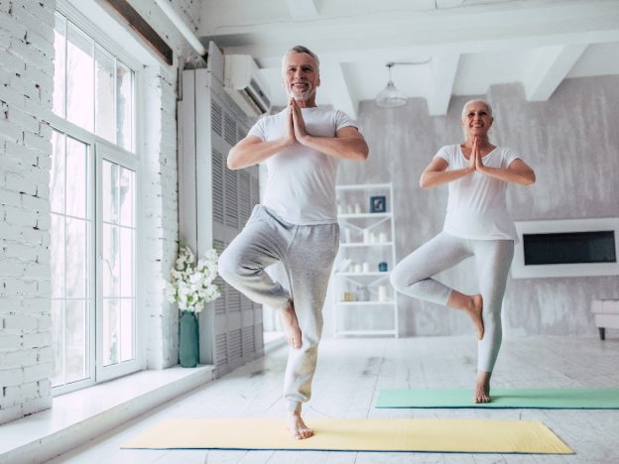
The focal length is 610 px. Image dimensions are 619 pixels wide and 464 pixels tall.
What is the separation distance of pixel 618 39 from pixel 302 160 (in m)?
4.07

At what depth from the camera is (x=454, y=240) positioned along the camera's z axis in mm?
3066

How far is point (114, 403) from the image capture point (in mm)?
2855

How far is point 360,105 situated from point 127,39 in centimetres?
451

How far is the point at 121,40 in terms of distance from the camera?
3898 millimetres

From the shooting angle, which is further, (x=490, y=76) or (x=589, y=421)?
(x=490, y=76)

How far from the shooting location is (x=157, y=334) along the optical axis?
409 cm

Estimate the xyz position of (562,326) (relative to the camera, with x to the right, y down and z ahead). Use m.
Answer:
(3.00, 1.12, 7.24)

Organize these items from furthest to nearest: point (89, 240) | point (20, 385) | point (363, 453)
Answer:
1. point (89, 240)
2. point (20, 385)
3. point (363, 453)

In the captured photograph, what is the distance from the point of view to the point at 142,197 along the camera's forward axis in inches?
166

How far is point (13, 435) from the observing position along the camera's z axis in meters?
2.24

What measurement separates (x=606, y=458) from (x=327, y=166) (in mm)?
1435

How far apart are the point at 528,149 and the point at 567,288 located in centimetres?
175

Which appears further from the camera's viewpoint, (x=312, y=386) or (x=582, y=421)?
(x=312, y=386)

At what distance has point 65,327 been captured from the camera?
3277mm

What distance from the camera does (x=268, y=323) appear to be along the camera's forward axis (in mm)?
7836

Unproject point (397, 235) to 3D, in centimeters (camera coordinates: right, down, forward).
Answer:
(111, 4, 774)

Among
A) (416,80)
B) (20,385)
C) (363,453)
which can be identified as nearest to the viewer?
(363,453)

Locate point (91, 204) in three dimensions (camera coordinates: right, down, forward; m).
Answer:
(-1.28, -0.16, 3.58)

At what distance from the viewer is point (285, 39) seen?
17.1 ft

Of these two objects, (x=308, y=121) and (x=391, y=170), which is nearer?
(x=308, y=121)

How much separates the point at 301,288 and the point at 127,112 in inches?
95.3

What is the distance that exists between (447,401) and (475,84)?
17.4 ft
